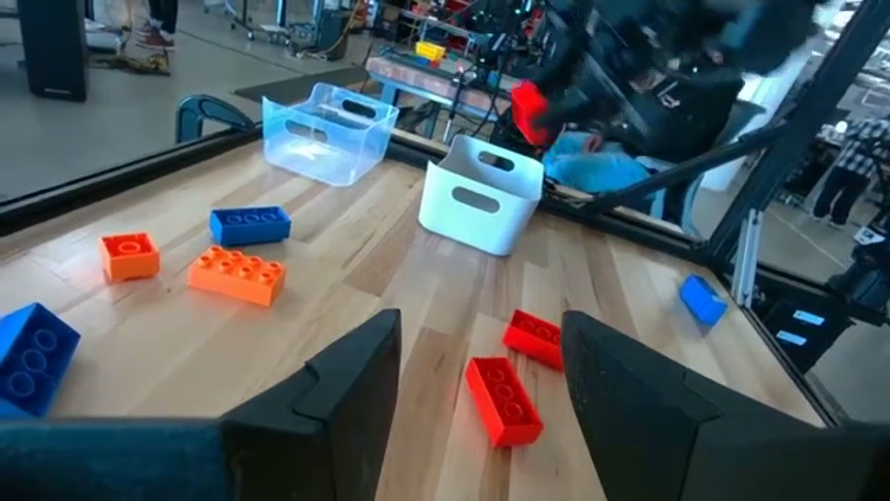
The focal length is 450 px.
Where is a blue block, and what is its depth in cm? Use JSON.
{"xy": [252, 224], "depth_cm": 40.9}
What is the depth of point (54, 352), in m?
0.249
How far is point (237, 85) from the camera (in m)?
3.866
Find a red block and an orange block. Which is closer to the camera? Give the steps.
Red block: at (511, 419), depth ≈ 29.7 cm
Orange block: at (230, 273), depth ≈ 34.6 cm
Comparison: 29.7 < 34.6
Closer: red block
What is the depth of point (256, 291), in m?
0.349
